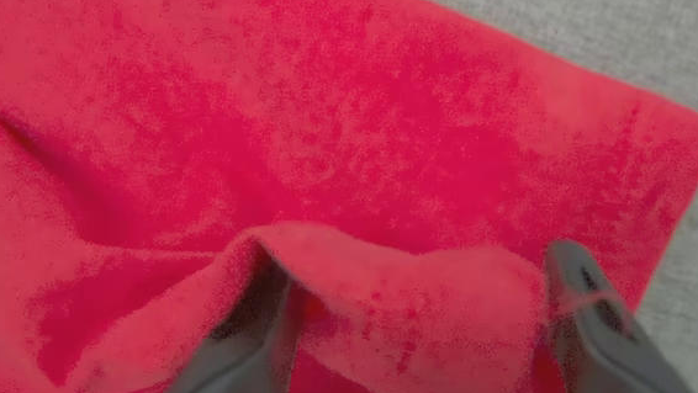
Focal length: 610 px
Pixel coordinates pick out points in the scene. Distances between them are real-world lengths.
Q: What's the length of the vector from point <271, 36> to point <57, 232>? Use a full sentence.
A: Measured point to point, point <271, 36> and point <57, 232> are 6.3 cm apart.
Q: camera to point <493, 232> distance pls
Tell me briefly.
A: The range from the camera to point <493, 232> is 13.2 cm.
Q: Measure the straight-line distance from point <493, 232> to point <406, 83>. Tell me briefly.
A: The distance from point <493, 232> to point <406, 83> is 3.9 cm.
